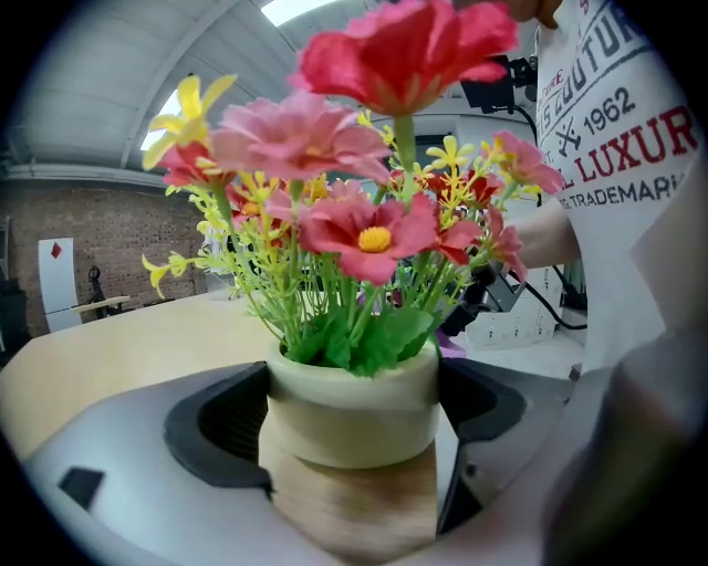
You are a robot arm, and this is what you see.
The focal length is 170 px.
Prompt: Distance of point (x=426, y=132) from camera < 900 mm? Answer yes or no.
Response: No

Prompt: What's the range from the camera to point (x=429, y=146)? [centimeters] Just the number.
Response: 195.8

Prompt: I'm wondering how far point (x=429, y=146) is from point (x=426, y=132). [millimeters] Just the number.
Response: 224

